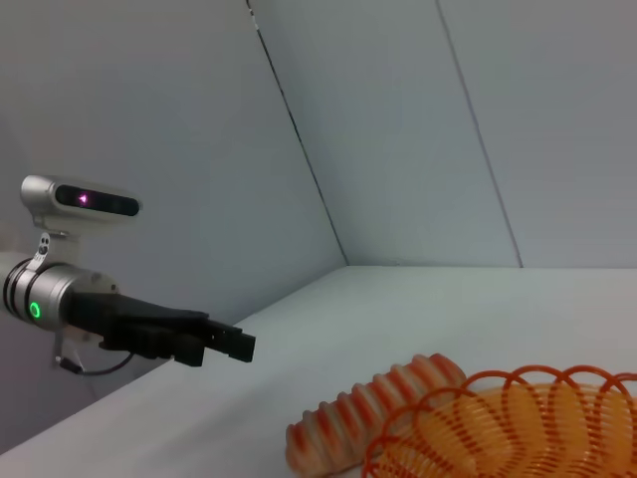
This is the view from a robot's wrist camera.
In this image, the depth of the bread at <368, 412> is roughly 443mm.
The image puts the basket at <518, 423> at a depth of 395mm.
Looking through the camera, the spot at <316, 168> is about 1081mm away.
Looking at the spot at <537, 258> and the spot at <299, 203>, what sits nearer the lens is the spot at <537, 258>.
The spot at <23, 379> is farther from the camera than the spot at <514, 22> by 304mm.
